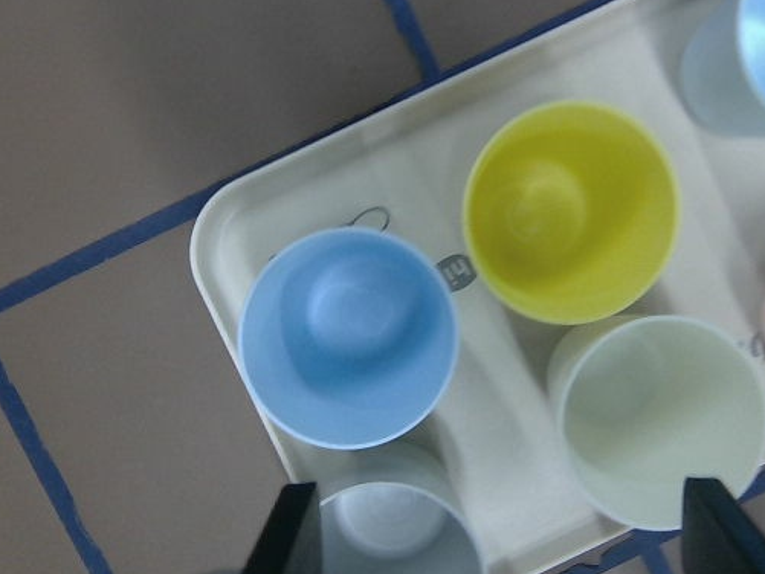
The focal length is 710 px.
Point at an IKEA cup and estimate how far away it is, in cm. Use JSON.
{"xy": [570, 196], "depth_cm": 30.3}
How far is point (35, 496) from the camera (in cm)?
32.2
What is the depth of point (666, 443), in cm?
29.0
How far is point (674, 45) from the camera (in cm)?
32.4
